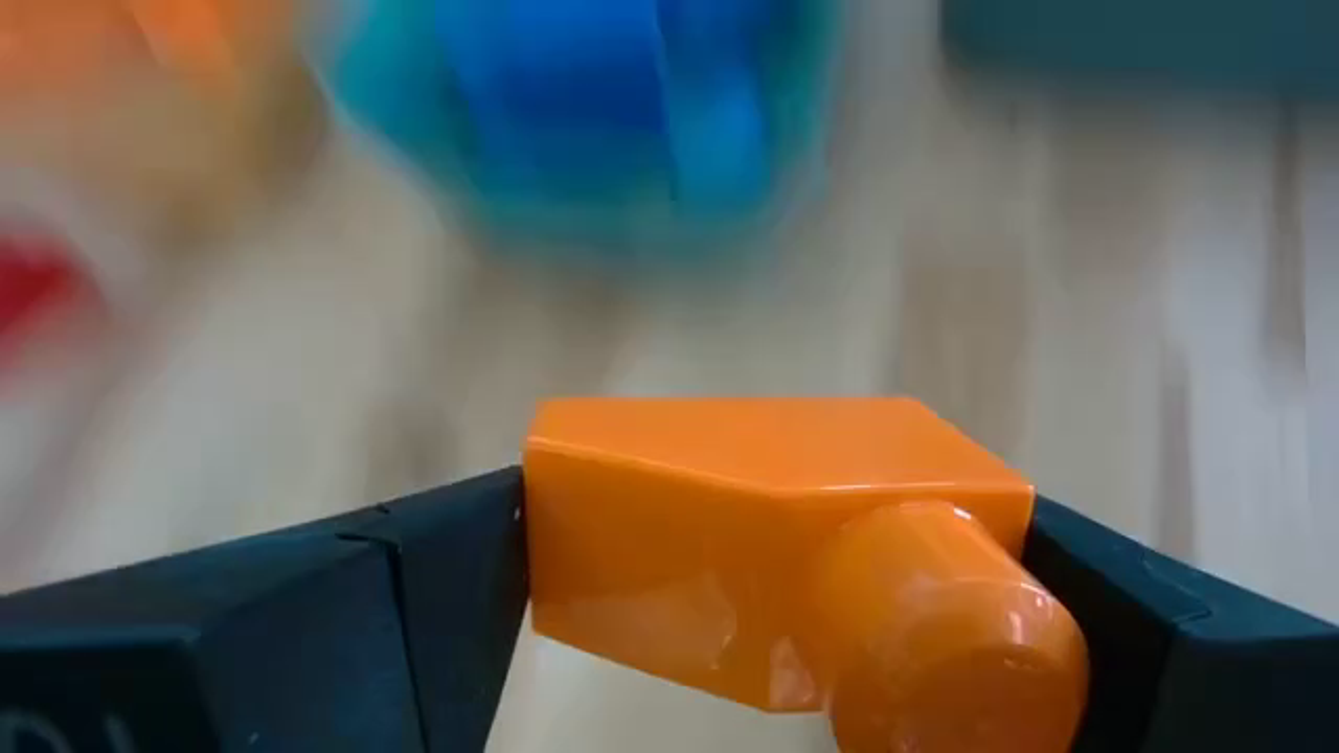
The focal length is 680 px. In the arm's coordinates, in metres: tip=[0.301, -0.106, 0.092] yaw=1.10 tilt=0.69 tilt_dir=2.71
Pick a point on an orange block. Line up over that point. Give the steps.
Orange block: pixel (779, 546)
Where the gripper would land: (738, 500)
Gap right in the image ≈ 0.003 m
Gap up in the image ≈ -0.011 m
Image right, in the arm's axes = (cos(yaw), sin(yaw)) = (cos(1.10), sin(1.10)) = (0.454, 0.891)
Image up, in the arm's axes = (-sin(yaw), cos(yaw)) = (-0.891, 0.454)
Move = gap right · image right + gap up · image up = 0.003 · (0.454, 0.891) + (-0.011) · (-0.891, 0.454) = (0.011, -0.002) m
Goal = tip + move = (0.301, -0.106) + (0.011, -0.002) = (0.312, -0.108) m
Distance to move = √(0.011² + (-0.002)²) = 0.011 m
Lined up before moving (within 0.02 m)? 0.011 < 0.02, so yes
